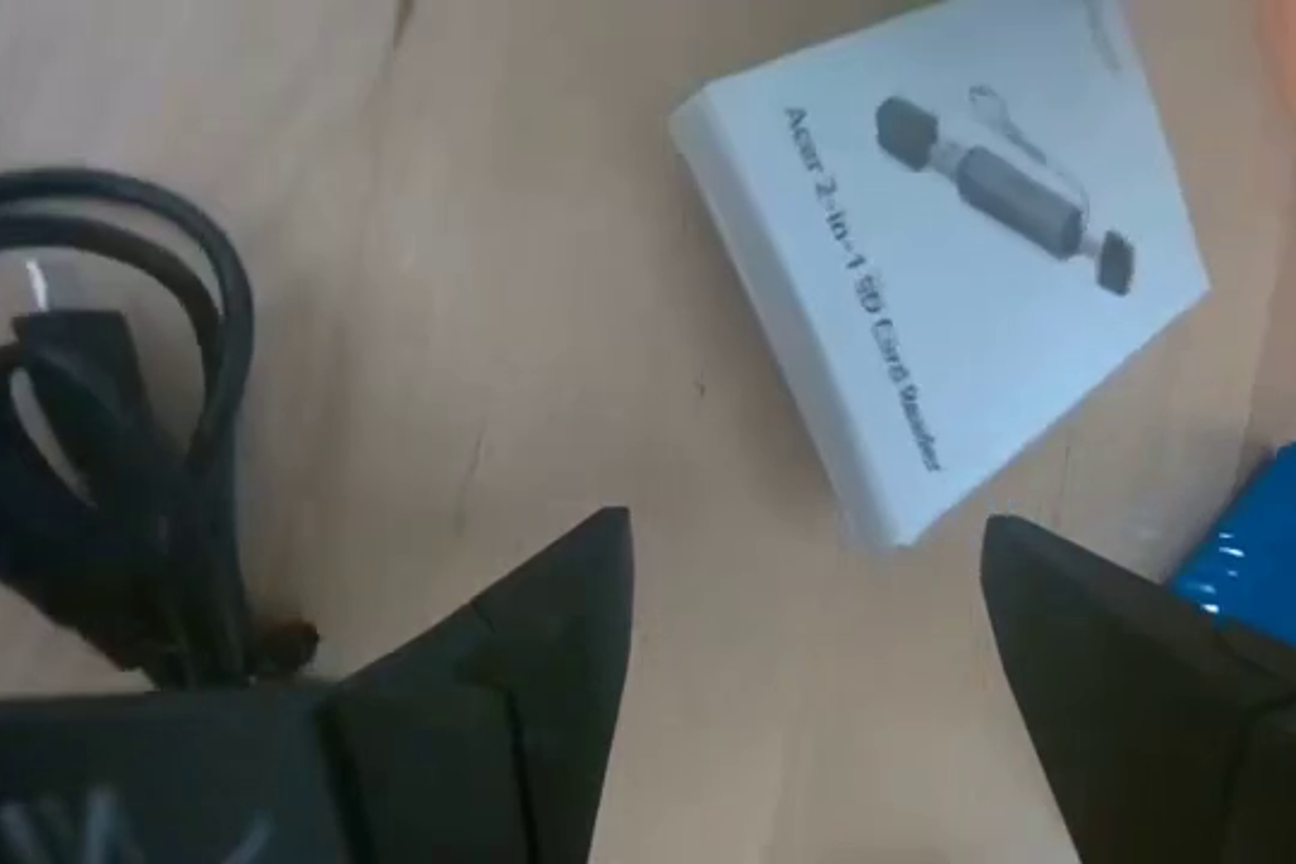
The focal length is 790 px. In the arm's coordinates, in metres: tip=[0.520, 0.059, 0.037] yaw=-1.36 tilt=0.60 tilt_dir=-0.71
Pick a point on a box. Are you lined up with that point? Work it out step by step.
Box: at (934, 169)
Spot straight below the gripper: (684, 526)
Offset right in the image ≈ 0.039 m
Offset up in the image ≈ 0.065 m
Image right, in the arm's axes = (cos(yaw), sin(yaw)) = (cos(-1.36), sin(-1.36)) = (0.209, -0.978)
Image up, in the arm's axes = (-sin(yaw), cos(yaw)) = (0.978, 0.209)
Move = offset right · image right + offset up · image up = 0.039 · (0.209, -0.978) + 0.065 · (0.978, 0.209) = (0.072, -0.025) m
Target = tip + move = (0.520, 0.059) + (0.072, -0.025) = (0.592, 0.034) m
Distance to move = √(0.072² + (-0.025)²) = 0.076 m
Lined up (within 0.02 m)? 0.076 ≥ 0.02, so no
